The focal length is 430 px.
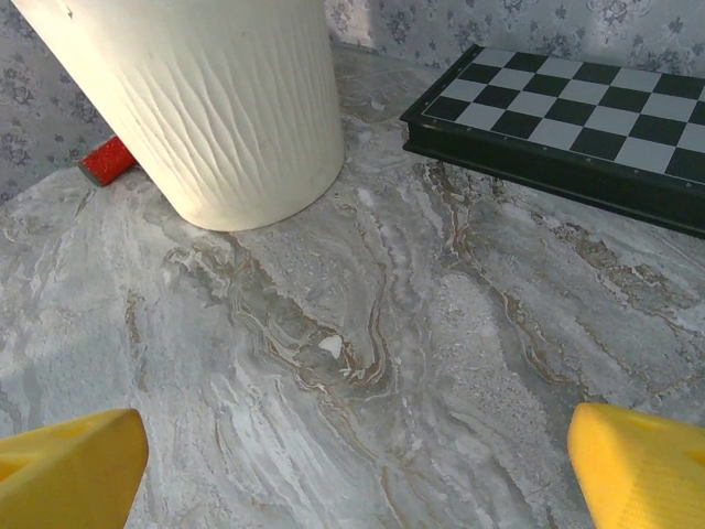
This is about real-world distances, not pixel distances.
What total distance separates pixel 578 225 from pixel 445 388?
204 mm

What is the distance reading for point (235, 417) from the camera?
13.18 inches

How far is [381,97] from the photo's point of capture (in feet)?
1.929

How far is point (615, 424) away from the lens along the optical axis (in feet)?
0.258

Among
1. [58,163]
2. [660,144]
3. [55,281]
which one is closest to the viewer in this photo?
[660,144]

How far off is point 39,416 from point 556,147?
52.3 centimetres

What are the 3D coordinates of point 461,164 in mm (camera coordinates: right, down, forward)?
(117, -110, 471)

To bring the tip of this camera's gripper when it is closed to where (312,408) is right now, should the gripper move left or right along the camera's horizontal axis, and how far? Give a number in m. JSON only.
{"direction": "left", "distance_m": 0.033}

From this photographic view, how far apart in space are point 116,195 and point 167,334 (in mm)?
253

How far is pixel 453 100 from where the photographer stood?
48.3 centimetres

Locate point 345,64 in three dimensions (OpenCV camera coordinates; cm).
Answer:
(-1.3, -31.1, 66.5)

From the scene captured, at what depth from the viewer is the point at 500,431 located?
0.295m

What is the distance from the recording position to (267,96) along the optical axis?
1.179ft

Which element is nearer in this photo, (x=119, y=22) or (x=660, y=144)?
(x=119, y=22)

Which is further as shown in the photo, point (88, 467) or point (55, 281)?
point (55, 281)

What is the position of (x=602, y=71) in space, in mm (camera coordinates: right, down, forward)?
(274, -215, 471)

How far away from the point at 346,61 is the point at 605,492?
0.696 metres

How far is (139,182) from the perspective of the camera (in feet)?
1.832

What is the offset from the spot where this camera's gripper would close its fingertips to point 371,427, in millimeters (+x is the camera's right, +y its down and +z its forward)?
(12, 82, 219)

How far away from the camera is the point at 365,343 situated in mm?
356

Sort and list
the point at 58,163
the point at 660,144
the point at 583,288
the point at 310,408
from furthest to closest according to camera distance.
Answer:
1. the point at 58,163
2. the point at 660,144
3. the point at 583,288
4. the point at 310,408

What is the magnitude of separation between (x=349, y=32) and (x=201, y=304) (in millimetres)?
520

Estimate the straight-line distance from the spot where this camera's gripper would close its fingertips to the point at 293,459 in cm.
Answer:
24.2

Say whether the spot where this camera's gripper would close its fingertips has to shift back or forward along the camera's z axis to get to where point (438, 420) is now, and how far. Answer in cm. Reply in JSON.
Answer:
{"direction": "forward", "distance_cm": 21.4}

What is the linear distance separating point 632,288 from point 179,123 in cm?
39.6

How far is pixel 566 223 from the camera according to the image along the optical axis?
1.308 ft
